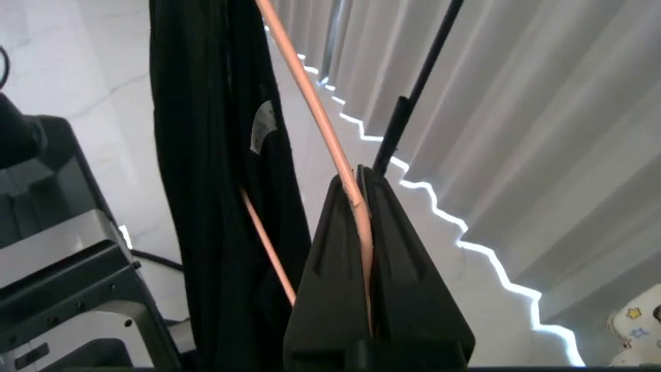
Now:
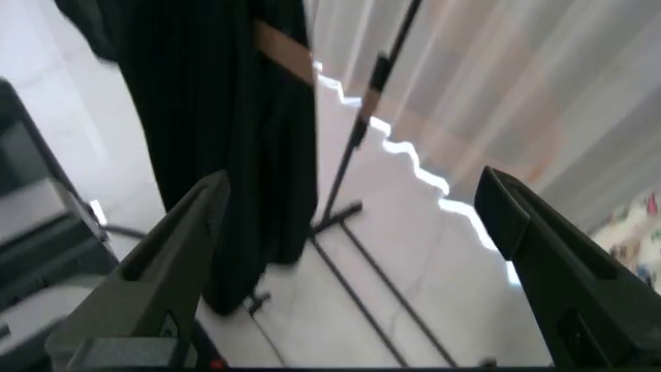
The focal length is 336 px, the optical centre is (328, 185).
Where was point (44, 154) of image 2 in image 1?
[92, 188]
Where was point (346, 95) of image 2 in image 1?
[366, 134]
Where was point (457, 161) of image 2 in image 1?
[474, 203]
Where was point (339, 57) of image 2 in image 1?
[360, 97]
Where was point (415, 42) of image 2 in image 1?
[435, 85]
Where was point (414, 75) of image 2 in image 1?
[434, 116]
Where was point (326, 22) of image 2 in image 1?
[350, 64]
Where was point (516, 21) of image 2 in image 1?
[533, 67]
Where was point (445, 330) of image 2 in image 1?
out of view
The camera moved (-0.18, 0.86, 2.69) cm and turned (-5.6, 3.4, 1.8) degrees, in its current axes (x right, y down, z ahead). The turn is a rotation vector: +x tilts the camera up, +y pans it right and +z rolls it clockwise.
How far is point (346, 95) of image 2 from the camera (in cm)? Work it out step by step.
Match in image 1: (366, 134)
Lens distortion: small
Corrected for the turn = (366, 134) rotated by (5.6, -3.4, -1.8) degrees = (344, 99)
Disparity in y = 99 - 95 = 4 px, too small to triangulate
Depth by eye ≈ 175.5 cm
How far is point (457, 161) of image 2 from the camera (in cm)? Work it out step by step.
Match in image 1: (474, 203)
Lens distortion: small
Corrected for the turn = (474, 203) rotated by (5.6, -3.4, -1.8) degrees = (451, 166)
Disparity in x = 451 - 457 = -6 px, too small to triangulate
Depth by eye ≈ 138.0 cm
